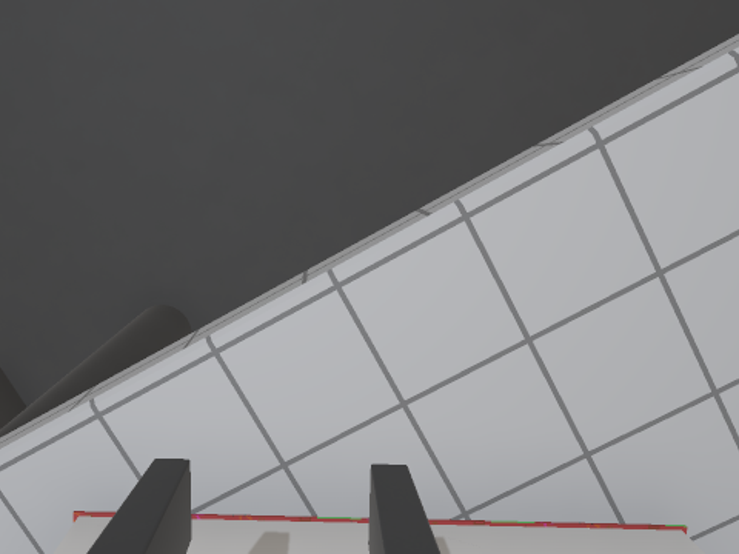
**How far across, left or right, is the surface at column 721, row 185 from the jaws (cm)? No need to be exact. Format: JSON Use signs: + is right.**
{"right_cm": 14}

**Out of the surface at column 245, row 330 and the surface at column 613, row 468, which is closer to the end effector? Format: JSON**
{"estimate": "surface at column 245, row 330"}

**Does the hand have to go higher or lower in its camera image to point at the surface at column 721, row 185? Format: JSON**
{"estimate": "up"}

